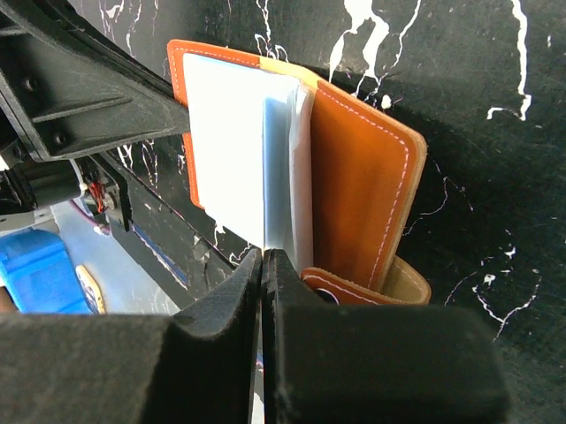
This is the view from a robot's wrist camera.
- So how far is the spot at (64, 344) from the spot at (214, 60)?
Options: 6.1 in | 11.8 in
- 6.1 in
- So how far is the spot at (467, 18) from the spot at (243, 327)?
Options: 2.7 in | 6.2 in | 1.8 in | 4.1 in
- 4.1 in
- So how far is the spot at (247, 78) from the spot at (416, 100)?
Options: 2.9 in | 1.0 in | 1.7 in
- 2.9 in
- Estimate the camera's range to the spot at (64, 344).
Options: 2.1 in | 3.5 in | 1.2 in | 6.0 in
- 1.2 in
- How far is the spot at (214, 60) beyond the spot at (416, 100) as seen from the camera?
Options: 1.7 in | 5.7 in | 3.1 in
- 1.7 in
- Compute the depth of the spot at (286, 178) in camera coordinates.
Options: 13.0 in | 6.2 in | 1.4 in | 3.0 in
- 6.2 in
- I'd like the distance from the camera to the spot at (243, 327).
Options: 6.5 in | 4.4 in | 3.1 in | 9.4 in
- 3.1 in
